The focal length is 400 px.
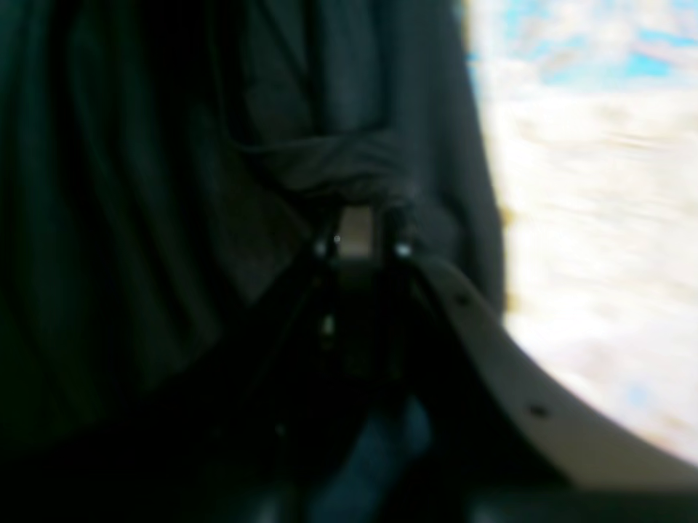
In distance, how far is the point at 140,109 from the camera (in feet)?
0.420

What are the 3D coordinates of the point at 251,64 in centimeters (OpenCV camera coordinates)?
(-3.0, -6.3, 12.8)

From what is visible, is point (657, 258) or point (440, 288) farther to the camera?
point (657, 258)

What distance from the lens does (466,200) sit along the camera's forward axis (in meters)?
0.131

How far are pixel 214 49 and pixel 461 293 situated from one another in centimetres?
10.7

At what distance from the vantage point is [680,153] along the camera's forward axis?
15.0 centimetres

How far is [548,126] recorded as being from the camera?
0.145 m

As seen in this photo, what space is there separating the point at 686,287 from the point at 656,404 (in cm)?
5.0

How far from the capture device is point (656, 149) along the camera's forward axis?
0.149 meters

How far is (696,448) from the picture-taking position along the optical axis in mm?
158

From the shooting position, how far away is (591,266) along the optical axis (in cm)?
14.9

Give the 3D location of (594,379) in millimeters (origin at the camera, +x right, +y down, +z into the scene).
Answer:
(97, 47, 152)

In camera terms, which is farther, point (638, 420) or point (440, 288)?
point (638, 420)

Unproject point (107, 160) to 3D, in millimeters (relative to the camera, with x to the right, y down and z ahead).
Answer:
(-75, -32, 128)

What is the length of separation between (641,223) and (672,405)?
0.077 m

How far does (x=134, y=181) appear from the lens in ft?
0.418

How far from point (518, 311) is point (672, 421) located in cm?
8.5

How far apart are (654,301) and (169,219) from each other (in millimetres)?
182

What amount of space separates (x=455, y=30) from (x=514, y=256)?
83mm

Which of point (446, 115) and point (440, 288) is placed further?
point (446, 115)

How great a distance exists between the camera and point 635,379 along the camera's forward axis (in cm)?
15.4
